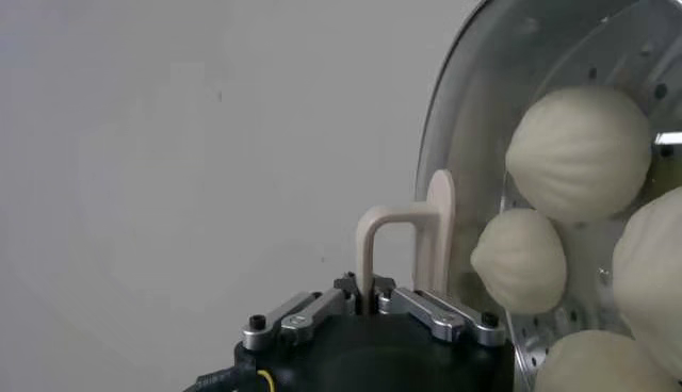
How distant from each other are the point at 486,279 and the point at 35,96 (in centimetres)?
61.6

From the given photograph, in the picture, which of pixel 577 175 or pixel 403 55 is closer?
pixel 577 175

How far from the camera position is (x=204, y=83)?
1.571 ft

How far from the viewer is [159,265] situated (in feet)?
1.65

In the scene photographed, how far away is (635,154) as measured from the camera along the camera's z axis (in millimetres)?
173

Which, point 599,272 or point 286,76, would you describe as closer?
point 599,272

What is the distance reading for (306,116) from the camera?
47.9 cm

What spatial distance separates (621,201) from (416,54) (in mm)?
359

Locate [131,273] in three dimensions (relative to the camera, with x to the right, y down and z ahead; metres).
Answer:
(-0.309, 0.107, 0.503)

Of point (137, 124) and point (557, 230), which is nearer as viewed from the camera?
point (557, 230)

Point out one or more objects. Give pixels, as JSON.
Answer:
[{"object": "steamer", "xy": [458, 118]}]

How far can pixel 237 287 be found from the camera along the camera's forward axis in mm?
501

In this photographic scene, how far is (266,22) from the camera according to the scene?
46.7cm

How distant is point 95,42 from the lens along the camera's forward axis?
47.6cm

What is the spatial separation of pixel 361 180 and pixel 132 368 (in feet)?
1.44

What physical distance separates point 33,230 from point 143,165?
0.19 meters

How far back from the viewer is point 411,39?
0.47 meters

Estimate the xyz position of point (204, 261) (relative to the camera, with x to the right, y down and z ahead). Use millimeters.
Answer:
(-201, 89, 500)
